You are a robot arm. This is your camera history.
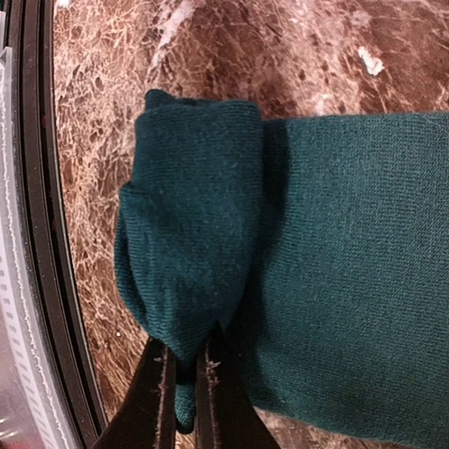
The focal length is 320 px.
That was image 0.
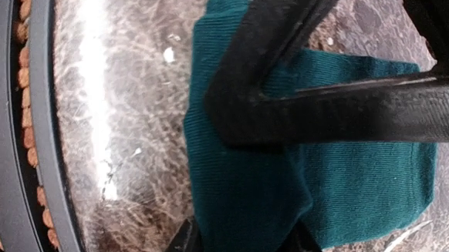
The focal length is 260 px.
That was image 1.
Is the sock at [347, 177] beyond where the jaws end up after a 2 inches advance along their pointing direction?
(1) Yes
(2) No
(2)

